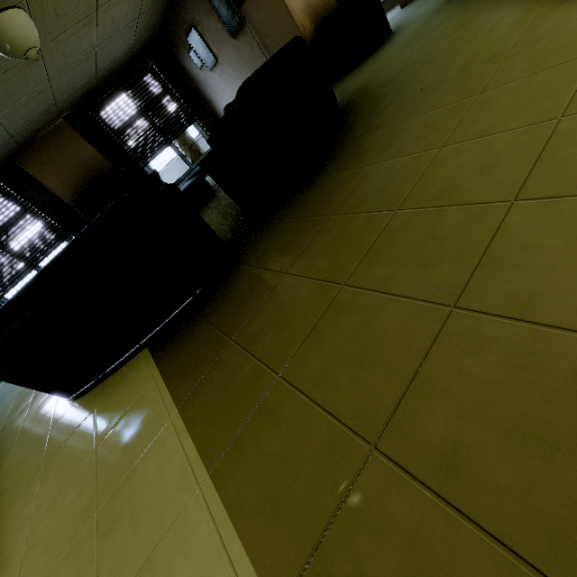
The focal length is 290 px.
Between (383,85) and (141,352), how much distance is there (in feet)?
11.8

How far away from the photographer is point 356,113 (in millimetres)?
3053

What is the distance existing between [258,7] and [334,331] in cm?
612

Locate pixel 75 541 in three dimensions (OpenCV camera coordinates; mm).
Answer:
(-977, 1159, 1322)

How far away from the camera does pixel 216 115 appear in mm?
7984

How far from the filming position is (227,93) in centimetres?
698

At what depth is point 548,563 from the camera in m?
0.51

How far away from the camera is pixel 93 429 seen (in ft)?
6.45

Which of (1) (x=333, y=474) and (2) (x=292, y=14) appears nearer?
(1) (x=333, y=474)

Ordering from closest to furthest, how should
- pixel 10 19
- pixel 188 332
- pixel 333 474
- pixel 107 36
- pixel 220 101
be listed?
pixel 333 474 < pixel 188 332 < pixel 10 19 < pixel 107 36 < pixel 220 101

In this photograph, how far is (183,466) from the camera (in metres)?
1.21

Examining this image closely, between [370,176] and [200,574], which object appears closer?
[200,574]

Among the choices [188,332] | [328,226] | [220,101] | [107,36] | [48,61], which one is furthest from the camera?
[220,101]

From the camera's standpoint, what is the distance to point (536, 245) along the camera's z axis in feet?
2.95

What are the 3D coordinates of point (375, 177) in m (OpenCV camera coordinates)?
(0.56, -0.71, 1.85)

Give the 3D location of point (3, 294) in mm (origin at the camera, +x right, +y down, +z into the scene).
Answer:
(-6046, 124, 6113)

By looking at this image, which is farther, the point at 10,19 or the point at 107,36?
the point at 107,36

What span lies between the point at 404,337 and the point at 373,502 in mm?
480

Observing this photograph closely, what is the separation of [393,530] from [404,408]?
0.92 ft

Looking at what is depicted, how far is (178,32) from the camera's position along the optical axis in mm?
6363

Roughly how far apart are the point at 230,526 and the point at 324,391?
0.51 m

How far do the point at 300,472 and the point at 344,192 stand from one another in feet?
5.50

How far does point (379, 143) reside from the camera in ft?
7.09
